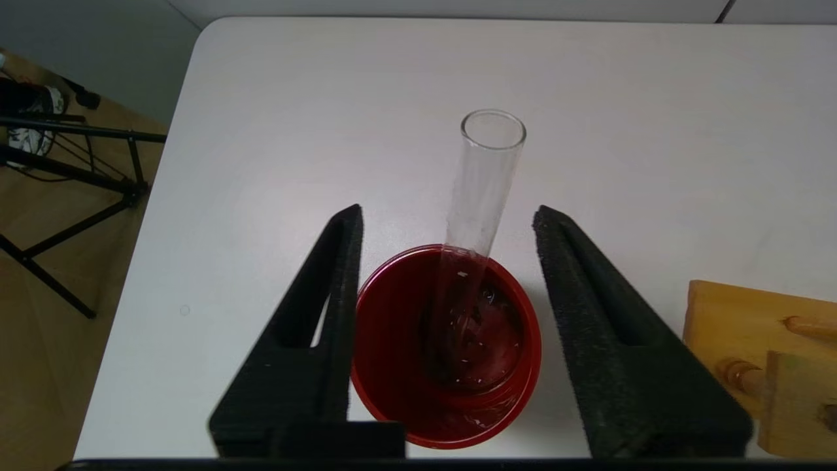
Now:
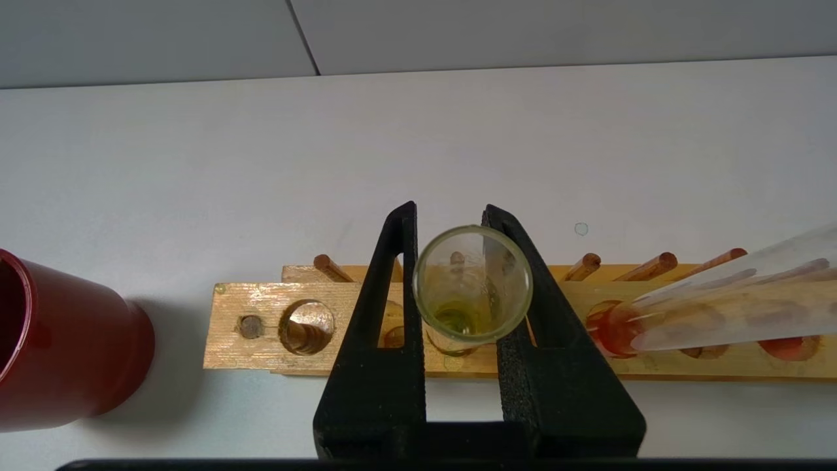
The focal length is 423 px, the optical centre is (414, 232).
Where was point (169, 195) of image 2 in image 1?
[518, 163]
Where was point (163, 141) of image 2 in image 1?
[504, 96]
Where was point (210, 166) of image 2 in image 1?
[567, 134]
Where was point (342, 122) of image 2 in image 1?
[745, 94]
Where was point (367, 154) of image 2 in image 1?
[784, 142]
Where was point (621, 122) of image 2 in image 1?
out of view
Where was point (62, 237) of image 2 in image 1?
[402, 195]
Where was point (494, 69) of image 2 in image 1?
out of view
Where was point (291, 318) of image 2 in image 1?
out of view
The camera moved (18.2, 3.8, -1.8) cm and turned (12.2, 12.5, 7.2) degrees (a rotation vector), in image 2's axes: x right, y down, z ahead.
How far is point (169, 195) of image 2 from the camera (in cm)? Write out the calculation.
In image 1: (518, 163)
Lens distortion: small
Corrected for the turn = (518, 163) rotated by (-12.2, -12.5, -7.2) degrees = (419, 248)
Parallax in x = 419 - 169 = 250 px
Pixels from centre = 419 - 414 = 5 px
Depth = (focal length × move right - pixels from centre × move ahead) / parallax = (423 × 18.2 - 5 × (-1.8)) / 250 = (7698.6 - (-9)) / 250 = 7707.6 / 250 = 30.8 cm
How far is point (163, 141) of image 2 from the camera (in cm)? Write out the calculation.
In image 1: (504, 96)
Lens distortion: small
Corrected for the turn = (504, 96) rotated by (-12.2, -12.5, -7.2) degrees = (397, 188)
Parallax in x = 397 - 163 = 234 px
Pixels from centre = 397 - 414 = -17 px
Depth = (focal length × move right - pixels from centre × move ahead) / parallax = (423 × 18.2 - (-17) × (-1.8)) / 234 = (7698.6 - 30.6) / 234 = 7668 / 234 = 32.8 cm
